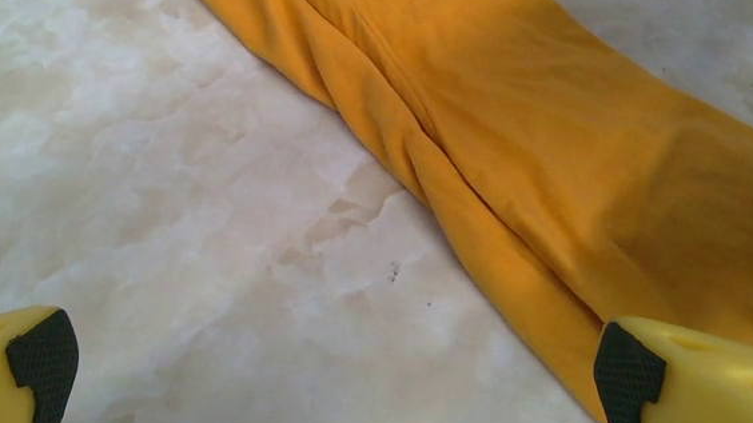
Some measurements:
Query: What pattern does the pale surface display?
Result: The pale surface has a marbled, cloudy pattern in cream and beige tones.
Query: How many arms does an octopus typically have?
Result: Eight arms
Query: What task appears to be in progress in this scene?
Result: Handling or folding a cloth
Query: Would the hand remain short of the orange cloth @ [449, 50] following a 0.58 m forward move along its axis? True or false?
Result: false
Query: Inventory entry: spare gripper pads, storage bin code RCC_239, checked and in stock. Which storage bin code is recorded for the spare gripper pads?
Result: RCC_239
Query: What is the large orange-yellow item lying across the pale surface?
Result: It is a piece of fabric with long folds along one side.
